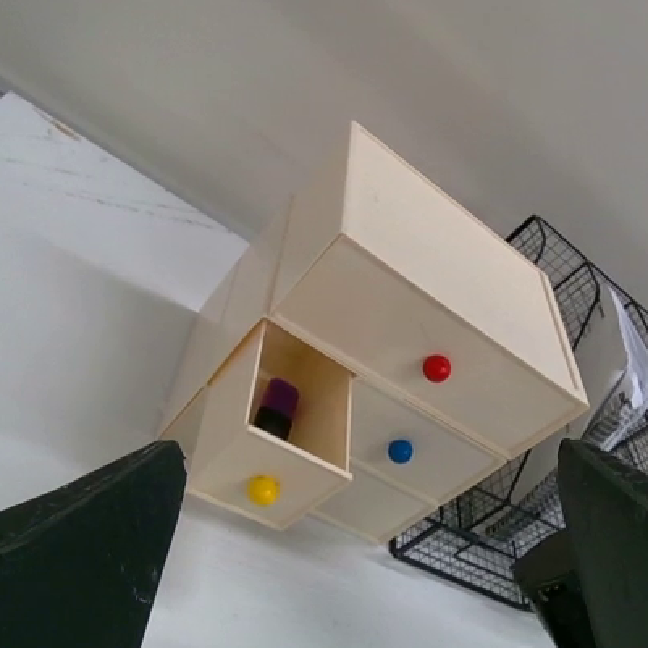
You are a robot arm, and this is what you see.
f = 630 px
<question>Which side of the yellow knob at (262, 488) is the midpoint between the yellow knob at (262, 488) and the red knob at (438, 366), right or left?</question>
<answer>Right.</answer>
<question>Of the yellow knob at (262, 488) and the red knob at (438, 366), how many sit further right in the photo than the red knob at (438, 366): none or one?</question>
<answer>None.</answer>
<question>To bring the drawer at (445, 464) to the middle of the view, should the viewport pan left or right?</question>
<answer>Right.</answer>
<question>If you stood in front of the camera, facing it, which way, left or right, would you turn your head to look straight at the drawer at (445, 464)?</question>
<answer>Left.</answer>
